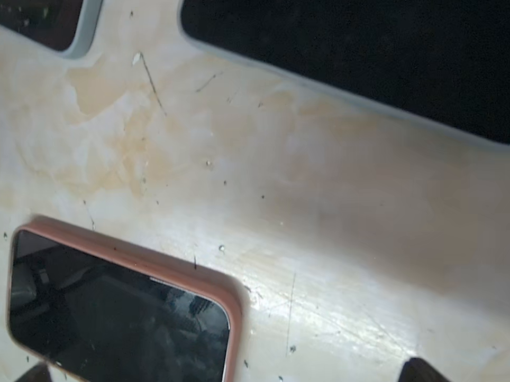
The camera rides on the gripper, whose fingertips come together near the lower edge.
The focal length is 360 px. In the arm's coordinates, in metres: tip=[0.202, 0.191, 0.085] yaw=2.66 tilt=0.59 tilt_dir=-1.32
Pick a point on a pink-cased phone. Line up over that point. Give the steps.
Pink-cased phone: pixel (118, 325)
Where the gripper would land: (289, 286)
Offset right in the image ≈ -0.091 m
Offset up in the image ≈ -0.029 m
Image right, in the arm's axes = (cos(yaw), sin(yaw)) = (cos(2.66), sin(2.66)) = (-0.886, 0.463)
Image up, in the arm's axes = (-sin(yaw), cos(yaw)) = (-0.463, -0.886)
Move = offset right × image right + offset up × image up = -0.091 × (-0.886, 0.463) + (-0.029) × (-0.463, -0.886) = (0.094, -0.016) m
Target = tip + move = (0.202, 0.191) + (0.094, -0.016) = (0.296, 0.175) m
Length of the move = √(0.094² + (-0.016)²) = 0.095 m
Lined up before the move (within 0.02 m)? 0.095 ≥ 0.02, so no
